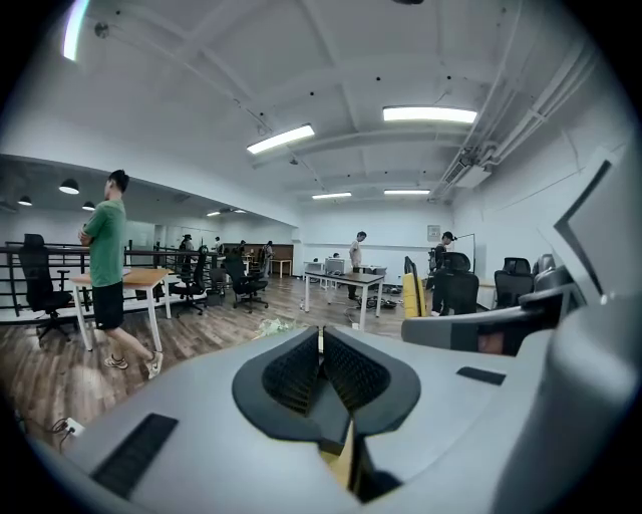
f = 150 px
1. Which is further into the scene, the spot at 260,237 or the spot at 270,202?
the spot at 260,237
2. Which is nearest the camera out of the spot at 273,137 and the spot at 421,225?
the spot at 273,137
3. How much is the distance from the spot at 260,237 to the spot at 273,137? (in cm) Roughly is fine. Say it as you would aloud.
five hundred fourteen centimetres
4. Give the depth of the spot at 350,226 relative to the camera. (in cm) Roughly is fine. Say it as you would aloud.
five hundred forty-four centimetres
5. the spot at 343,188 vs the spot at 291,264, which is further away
the spot at 291,264
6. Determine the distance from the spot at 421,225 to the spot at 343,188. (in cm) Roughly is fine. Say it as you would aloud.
two hundred ninety-one centimetres
